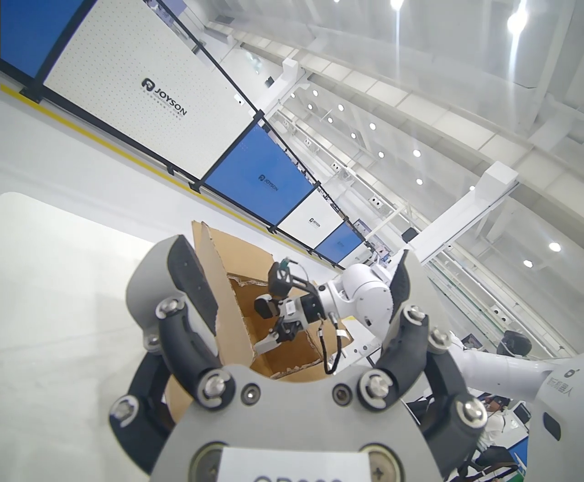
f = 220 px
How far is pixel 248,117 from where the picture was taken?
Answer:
2.29 meters
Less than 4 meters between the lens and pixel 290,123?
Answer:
no
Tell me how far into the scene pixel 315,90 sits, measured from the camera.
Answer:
6.46 meters
